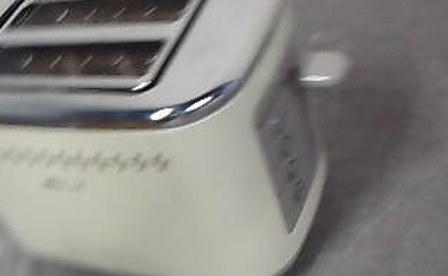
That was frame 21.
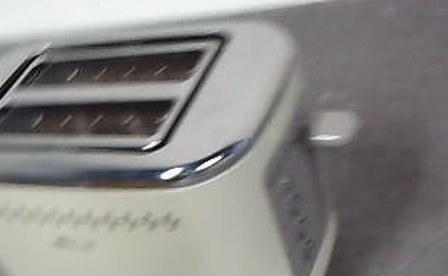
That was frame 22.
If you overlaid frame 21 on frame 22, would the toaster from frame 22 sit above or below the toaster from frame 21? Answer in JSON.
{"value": "below"}

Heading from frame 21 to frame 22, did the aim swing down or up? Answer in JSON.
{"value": "up"}

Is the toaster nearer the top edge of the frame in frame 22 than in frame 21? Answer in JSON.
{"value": "no"}

